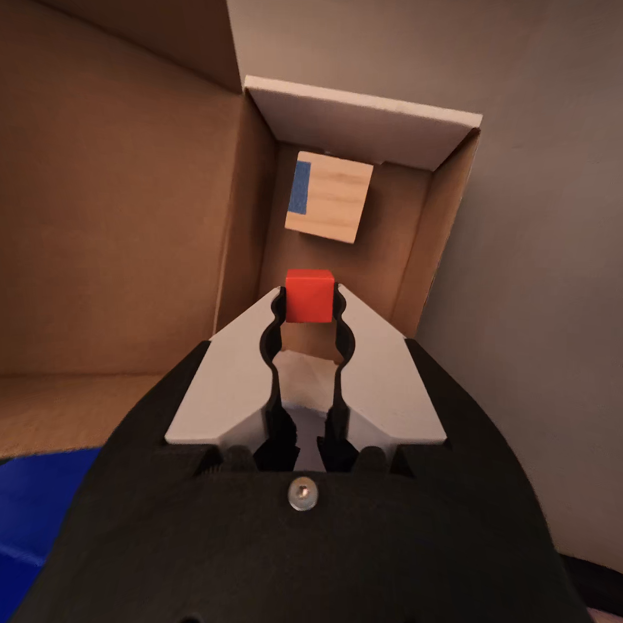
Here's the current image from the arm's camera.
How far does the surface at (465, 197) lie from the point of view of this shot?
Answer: 16.3 centimetres
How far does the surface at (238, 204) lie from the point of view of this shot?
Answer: 13.9 centimetres
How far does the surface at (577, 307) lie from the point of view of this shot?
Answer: 16.7 centimetres
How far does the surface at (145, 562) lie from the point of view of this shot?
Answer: 4.2 centimetres
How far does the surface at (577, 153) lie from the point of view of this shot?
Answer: 15.0 centimetres
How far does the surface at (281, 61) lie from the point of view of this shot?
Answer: 16.0 centimetres
